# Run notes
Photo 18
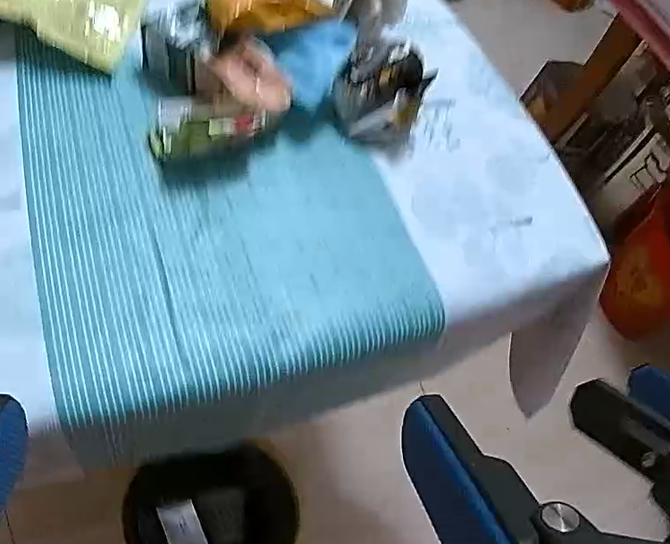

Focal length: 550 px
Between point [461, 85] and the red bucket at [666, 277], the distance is thirty-eight inches.
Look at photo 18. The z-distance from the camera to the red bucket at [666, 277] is forty-four inches.
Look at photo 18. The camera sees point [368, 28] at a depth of seventeen inches.
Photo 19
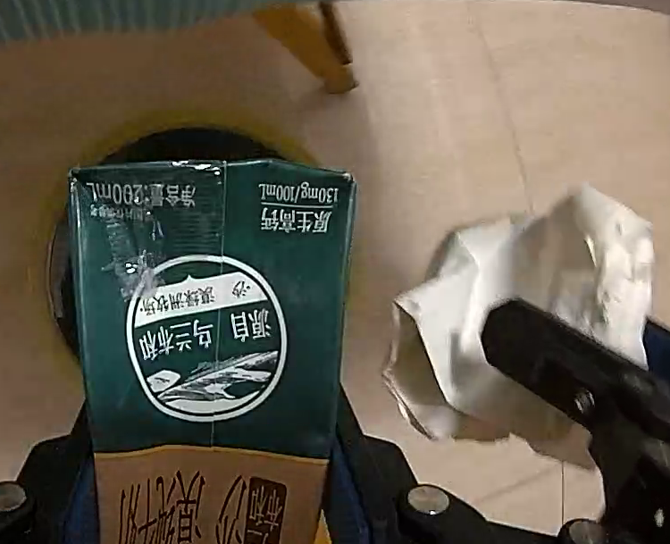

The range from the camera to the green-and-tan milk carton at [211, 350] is four inches.
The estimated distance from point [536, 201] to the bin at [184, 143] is twenty-one inches.
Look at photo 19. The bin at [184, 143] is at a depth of sixteen inches.
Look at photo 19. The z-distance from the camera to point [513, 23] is thirty inches.
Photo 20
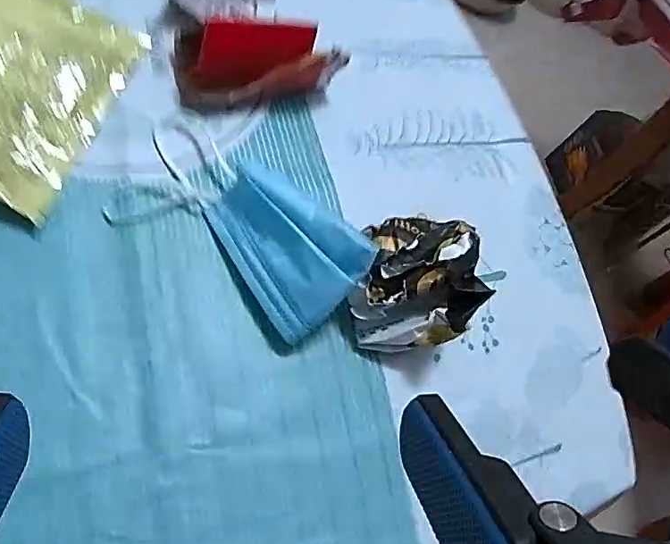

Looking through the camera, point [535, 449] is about twelve inches away.
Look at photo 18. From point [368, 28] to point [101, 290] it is twelve inches.
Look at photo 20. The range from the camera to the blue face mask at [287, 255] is ten inches.
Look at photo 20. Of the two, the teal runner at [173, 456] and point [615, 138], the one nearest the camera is the teal runner at [173, 456].
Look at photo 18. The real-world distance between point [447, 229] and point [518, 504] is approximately eleven inches.
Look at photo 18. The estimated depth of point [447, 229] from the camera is fourteen inches.
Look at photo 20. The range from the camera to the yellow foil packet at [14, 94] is ten inches.
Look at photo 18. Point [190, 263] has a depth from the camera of twelve inches.
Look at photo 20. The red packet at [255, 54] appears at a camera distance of twelve inches.
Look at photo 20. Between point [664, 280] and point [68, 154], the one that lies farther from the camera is point [664, 280].
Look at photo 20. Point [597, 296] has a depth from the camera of fifty-two inches.
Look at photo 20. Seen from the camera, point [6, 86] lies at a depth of ten inches.
